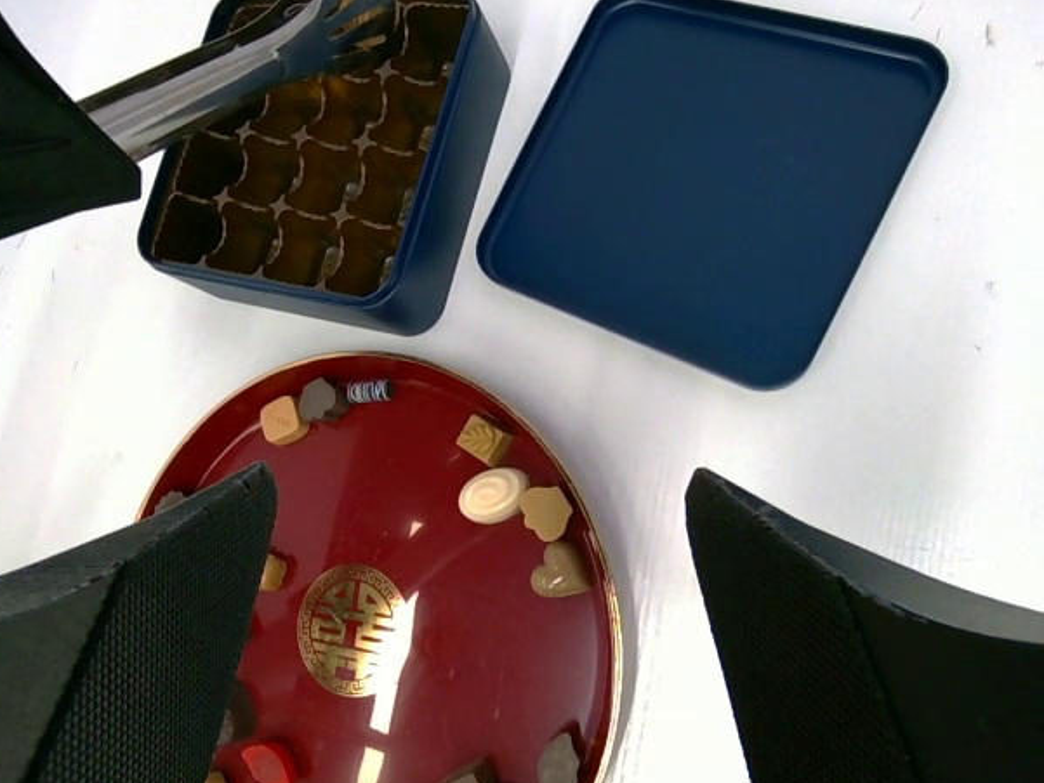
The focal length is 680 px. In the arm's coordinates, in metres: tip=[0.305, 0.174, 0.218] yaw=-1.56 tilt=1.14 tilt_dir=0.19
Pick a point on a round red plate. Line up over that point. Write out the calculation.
Round red plate: at (501, 671)
Spot straight below the gripper: (632, 529)
Offset right in the image ≈ -0.067 m
Offset up in the image ≈ -0.069 m
Image right, in the arm's axes = (cos(yaw), sin(yaw)) = (cos(-1.56), sin(-1.56)) = (0.011, -1.000)
Image up, in the arm's axes = (-sin(yaw), cos(yaw)) = (1.000, 0.011)
Move = offset right × image right + offset up × image up = -0.067 × (0.011, -1.000) + (-0.069) × (1.000, 0.011) = (-0.070, 0.066) m
Target = tip + move = (0.305, 0.174) + (-0.070, 0.066) = (0.235, 0.240) m
Length of the move = √((-0.070)² + 0.066²) = 0.096 m
Lined up to begin with (within 0.02 m)? 0.096 ≥ 0.02, so no
